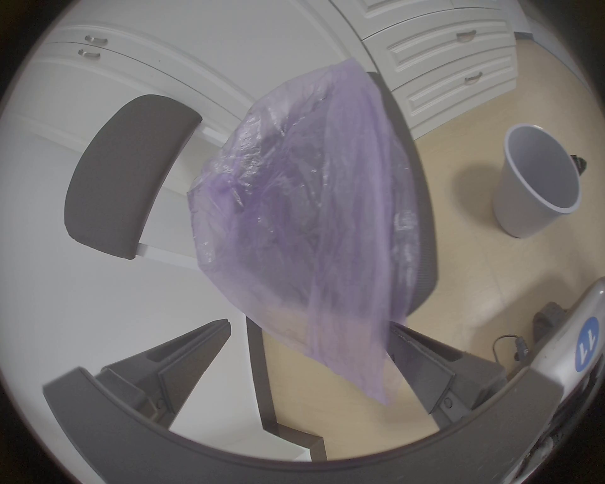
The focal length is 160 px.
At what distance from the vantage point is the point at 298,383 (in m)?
0.577

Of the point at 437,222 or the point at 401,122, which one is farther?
the point at 437,222

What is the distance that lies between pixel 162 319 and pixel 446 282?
100.6 cm

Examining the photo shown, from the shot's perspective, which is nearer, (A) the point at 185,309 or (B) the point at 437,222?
(B) the point at 437,222

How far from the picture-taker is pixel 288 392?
587 mm

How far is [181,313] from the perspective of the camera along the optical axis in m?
0.566

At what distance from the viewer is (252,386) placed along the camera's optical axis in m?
0.598

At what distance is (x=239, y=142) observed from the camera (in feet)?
0.831

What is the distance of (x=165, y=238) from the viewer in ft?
2.072

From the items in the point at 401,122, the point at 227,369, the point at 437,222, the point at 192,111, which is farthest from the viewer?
the point at 227,369

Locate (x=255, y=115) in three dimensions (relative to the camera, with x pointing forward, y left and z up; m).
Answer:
(0.241, 0.084, 0.228)

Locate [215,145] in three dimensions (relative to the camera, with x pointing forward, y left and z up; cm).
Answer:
(41.7, 26.5, 29.8)

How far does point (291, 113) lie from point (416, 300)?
29.6cm

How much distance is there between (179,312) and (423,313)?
35.55 inches

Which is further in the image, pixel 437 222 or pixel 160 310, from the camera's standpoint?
pixel 160 310

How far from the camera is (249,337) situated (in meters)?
0.733

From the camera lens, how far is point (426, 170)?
0.478 metres

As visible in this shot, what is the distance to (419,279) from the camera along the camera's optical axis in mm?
95

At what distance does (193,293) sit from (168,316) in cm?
15.5

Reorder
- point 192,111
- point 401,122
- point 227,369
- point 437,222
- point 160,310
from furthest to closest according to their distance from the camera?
point 227,369 > point 160,310 > point 437,222 > point 192,111 > point 401,122

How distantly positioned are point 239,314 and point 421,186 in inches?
35.11

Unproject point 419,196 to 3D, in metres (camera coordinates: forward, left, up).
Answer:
(0.110, -0.094, 0.037)

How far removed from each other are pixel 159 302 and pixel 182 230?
350mm
